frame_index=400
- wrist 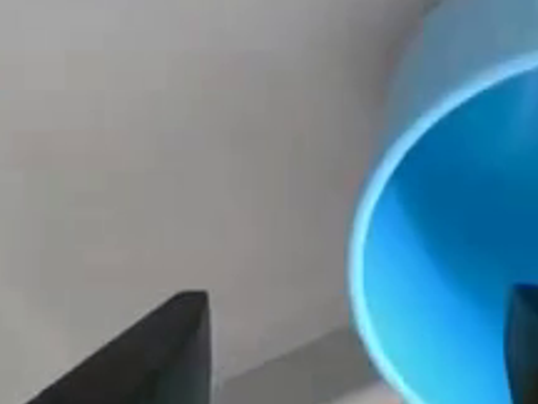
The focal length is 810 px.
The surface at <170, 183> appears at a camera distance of 0.248 m.
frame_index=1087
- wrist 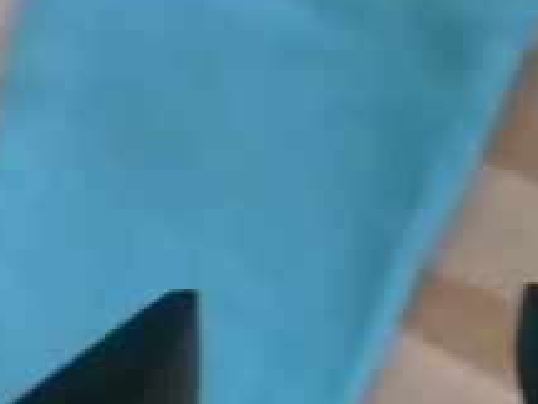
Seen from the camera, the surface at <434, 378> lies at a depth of 0.186 m.
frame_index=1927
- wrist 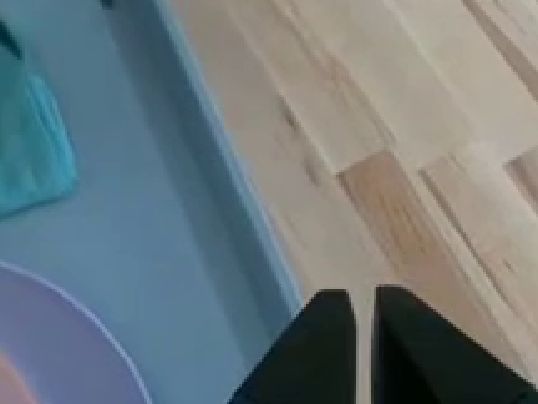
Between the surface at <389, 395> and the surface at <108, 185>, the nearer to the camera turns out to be the surface at <389, 395>.
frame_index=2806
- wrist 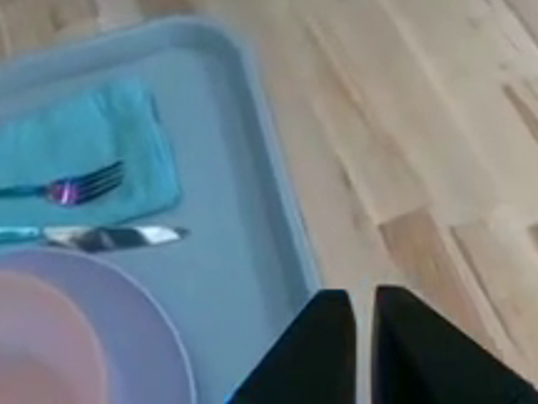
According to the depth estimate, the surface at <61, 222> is 0.593 m from the camera.
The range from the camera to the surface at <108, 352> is 0.515 m.
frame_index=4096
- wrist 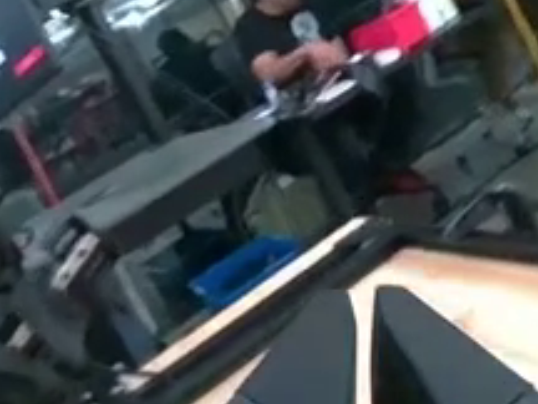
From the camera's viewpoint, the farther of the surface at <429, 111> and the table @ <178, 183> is the surface at <429, 111>.
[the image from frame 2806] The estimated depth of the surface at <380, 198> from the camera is 0.573 m.
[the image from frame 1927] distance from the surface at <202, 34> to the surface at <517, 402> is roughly 0.454 m
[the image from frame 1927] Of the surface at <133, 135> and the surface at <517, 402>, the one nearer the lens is the surface at <517, 402>.
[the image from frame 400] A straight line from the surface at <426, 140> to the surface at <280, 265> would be 0.065 m long.
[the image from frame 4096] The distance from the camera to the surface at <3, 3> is 1.165 m.
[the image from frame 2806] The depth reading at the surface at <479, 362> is 0.079 m.
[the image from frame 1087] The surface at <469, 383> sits 0.183 m from the camera.
